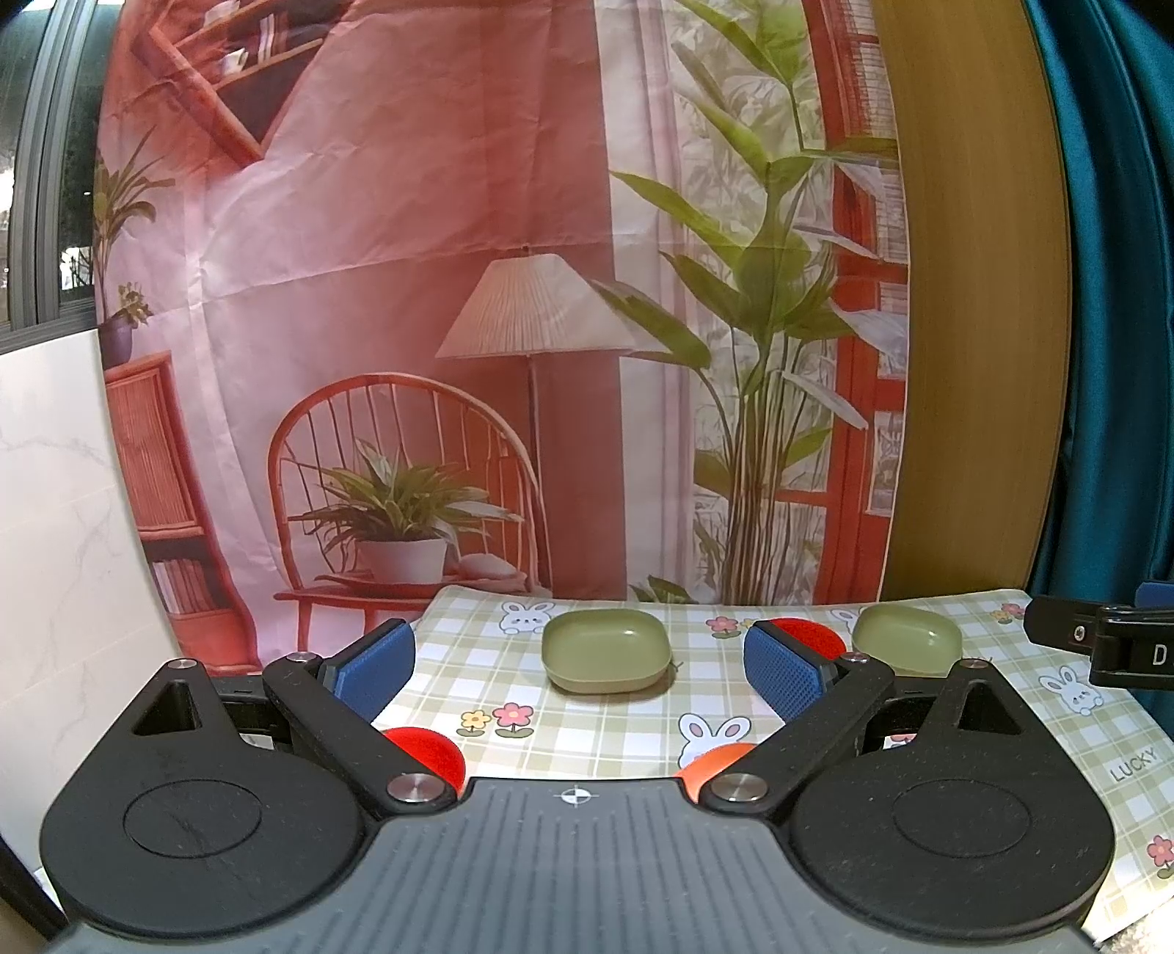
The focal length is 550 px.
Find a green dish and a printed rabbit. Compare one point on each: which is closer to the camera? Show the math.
Green dish: pixel (593, 650), depth ≈ 64.2 cm
Printed rabbit: pixel (698, 740), depth ≈ 49.4 cm
Depths: 49.4 < 64.2
Closer: printed rabbit
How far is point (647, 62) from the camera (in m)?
0.504
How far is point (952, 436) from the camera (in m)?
0.652
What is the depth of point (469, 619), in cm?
72.0
